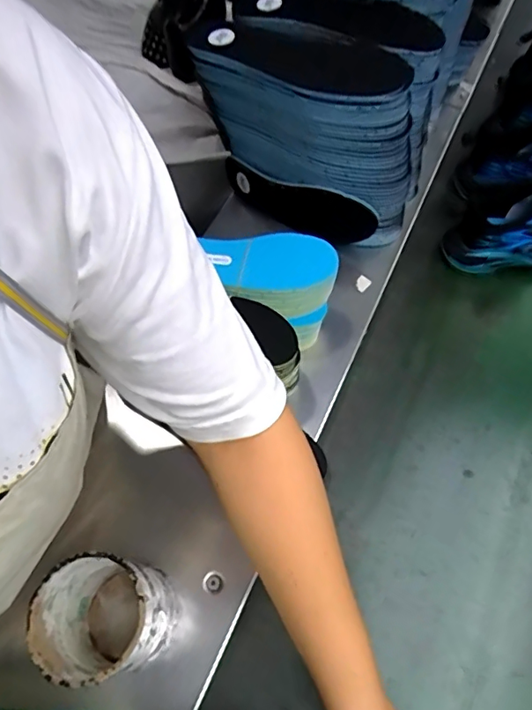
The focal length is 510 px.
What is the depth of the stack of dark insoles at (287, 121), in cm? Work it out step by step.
Edges: (197, 80), (412, 80)
Physical size: about 24.9 cm
Apparent size = 412 - 197 = 215 px
Depth = focal length * physical size / apparent size = 510 * 24.9 / 215 = 59.1 cm
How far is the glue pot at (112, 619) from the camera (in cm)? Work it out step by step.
Edges: (27, 619), (178, 619)
Physical size: about 11.9 cm
Apparent size = 178 - 27 = 151 px
Depth = focal length * physical size / apparent size = 510 * 11.9 / 151 = 40.2 cm
